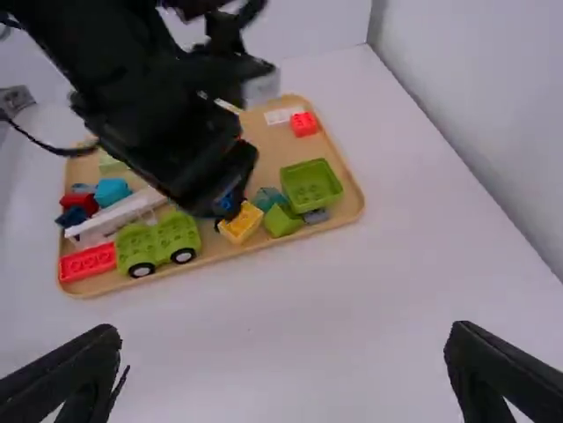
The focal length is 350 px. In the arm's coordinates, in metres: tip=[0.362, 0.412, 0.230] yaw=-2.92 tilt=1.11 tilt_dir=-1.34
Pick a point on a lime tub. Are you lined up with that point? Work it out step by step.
Lime tub: pixel (312, 185)
Spot straight below the gripper: below the picture
Offset right in the picture ≈ 0.030 m
Offset up in the picture ≈ 0.265 m
Picture right, in the arm's axes = (cos(yaw), sin(yaw)) = (cos(-2.92), sin(-2.92)) = (-0.976, -0.220)
Picture up, in the arm's axes = (-sin(yaw), cos(yaw)) = (0.220, -0.976)
Move = offset right * picture right + offset up * picture up = 0.030 * (-0.976, -0.220) + 0.265 * (0.220, -0.976) = (0.029, -0.265) m
Goal = tip + move = (0.362, 0.412) + (0.029, -0.265) = (0.391, 0.147) m
Distance to move = sqrt(0.029^2 + (-0.265)^2) = 0.267 m
Lined up (within 0.02 m)? 0.267 >= 0.02, so no
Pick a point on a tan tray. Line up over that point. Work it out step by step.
Tan tray: pixel (272, 152)
Spot straight below the gripper: below the picture
Offset right in the picture ≈ -0.023 m
Offset up in the picture ≈ 0.356 m
Picture right, in the arm's axes = (cos(yaw), sin(yaw)) = (cos(-2.92), sin(-2.92)) = (-0.976, -0.220)
Picture up, in the arm's axes = (-sin(yaw), cos(yaw)) = (0.220, -0.976)
Move = offset right * picture right + offset up * picture up = -0.023 * (-0.976, -0.220) + 0.356 * (0.220, -0.976) = (0.101, -0.342) m
Goal = tip + move = (0.362, 0.412) + (0.101, -0.342) = (0.463, 0.070) m
Distance to move = sqrt(0.101^2 + (-0.342)^2) = 0.357 m
Lined up before moving (within 0.02 m)? 0.357 >= 0.02, so no
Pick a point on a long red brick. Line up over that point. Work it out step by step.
Long red brick: pixel (88, 263)
Spot straight below the gripper: below the picture
Offset right in the picture ≈ -0.237 m
Offset up in the picture ≈ 0.172 m
Picture right, in the arm's axes = (cos(yaw), sin(yaw)) = (cos(-2.92), sin(-2.92)) = (-0.976, -0.220)
Picture up, in the arm's axes = (-sin(yaw), cos(yaw)) = (0.220, -0.976)
Move = offset right * picture right + offset up * picture up = -0.237 * (-0.976, -0.220) + 0.172 * (0.220, -0.976) = (0.269, -0.116) m
Goal = tip + move = (0.362, 0.412) + (0.269, -0.116) = (0.631, 0.296) m
Distance to move = sqrt(0.269^2 + (-0.116)^2) = 0.293 m
Lined up before moving (within 0.02 m)? 0.293 >= 0.02, so no
